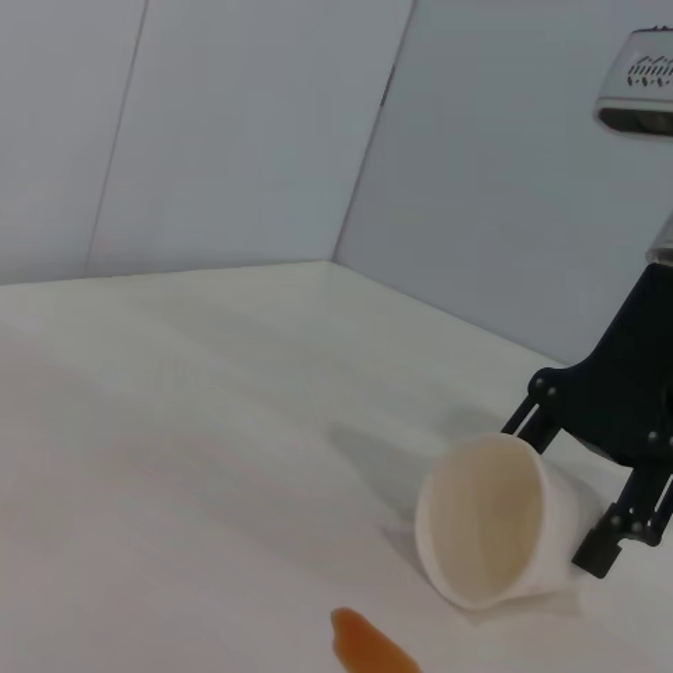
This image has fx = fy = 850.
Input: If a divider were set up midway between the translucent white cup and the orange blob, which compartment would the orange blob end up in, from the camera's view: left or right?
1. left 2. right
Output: 1
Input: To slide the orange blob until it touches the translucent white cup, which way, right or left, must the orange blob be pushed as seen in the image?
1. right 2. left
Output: 1
